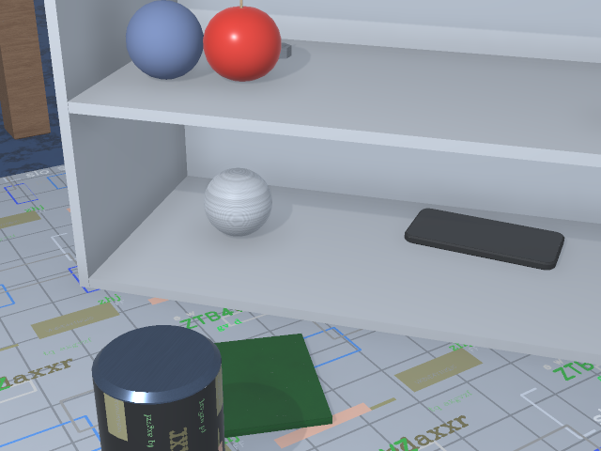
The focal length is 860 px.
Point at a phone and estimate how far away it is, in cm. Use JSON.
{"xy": [486, 239], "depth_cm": 82.7}
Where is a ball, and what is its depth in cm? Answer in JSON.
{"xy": [164, 39], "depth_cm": 70.8}
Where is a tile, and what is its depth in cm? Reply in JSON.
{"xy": [270, 386], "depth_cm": 63.8}
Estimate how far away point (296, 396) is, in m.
0.63
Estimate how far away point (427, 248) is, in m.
0.83
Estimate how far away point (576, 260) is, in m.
0.81
